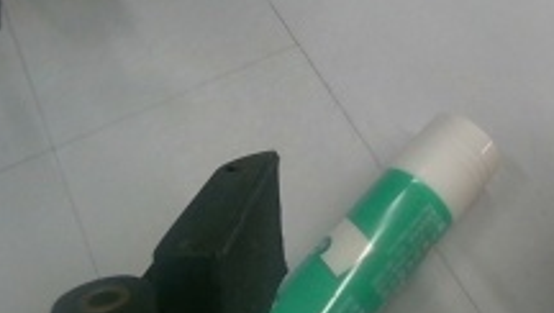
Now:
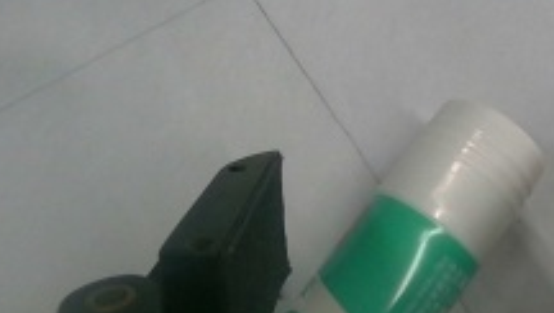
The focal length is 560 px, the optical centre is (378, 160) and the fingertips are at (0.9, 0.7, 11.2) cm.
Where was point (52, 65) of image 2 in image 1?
[163, 91]
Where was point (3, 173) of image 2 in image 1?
[125, 159]
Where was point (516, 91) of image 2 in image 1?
[487, 121]
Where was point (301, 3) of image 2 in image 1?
[338, 59]
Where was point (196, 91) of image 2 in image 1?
[261, 112]
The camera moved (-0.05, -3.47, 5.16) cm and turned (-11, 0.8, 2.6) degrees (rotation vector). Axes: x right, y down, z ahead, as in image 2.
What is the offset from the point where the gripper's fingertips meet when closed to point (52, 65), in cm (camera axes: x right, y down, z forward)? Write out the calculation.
Same point in image 1: (163, 91)
Lens distortion: small
Without the rotation = (163, 91) rotated by (11, -0.8, -2.6) degrees = (139, -12)
Parallax in x = 139 - 52 = 87 px
Pixels from centre = 139 - 378 = -239 px
Depth = (focal length × move right - pixels from centre × move ahead) / parallax = (560 × (-0.05) - (-239) × 5.16) / 87 = (-28 - (-1233.24)) / 87 = 1205.24 / 87 = 13.9 cm
Right of the camera = (x - centre x) × depth / focal length = (52 - 378) × 13.9 / 560 = -8.1 cm
Down from the camera = (y - centre y) × depth / focal length = (65 - 160) × 13.9 / 560 = -2.4 cm
From the fingertips = (right, down, depth) - fingertips = (-8.1, -2.4, 13.9) - (0.9, 0.7, 11.2) = (-9.0, -3.1, 2.7) cm
Would closing now pinch that exact spot? no
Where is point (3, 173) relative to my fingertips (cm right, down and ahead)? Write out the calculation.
Same point in image 1: (125, 159)
Lens distortion: small
Without the rotation = (125, 159) rotated by (11, -0.8, -2.6) degrees = (109, 62)
Parallax in y = 62 - 173 = -111 px
Pixels from centre = 62 - 160 = -98 px
Depth = (focal length × move down - pixels from centre × move ahead) / parallax = (560 × (-3.47) - (-98) × 5.16) / (-111) = (-1943.2 - (-505.68)) / (-111) = -1437.52 / (-111) = 13.0 cm
Right of the camera = (x - centre x) × depth / focal length = (3 - 378) × 13.0 / 560 = -8.7 cm
Down from the camera = (y - centre y) × depth / focal length = (173 - 160) × 13.0 / 560 = 0.3 cm
From the fingertips = (right, down, depth) - fingertips = (-8.7, 0.3, 13.0) - (0.9, 0.7, 11.2) = (-9.6, -0.4, 1.8) cm
Would closing now pinch that exact spot? no
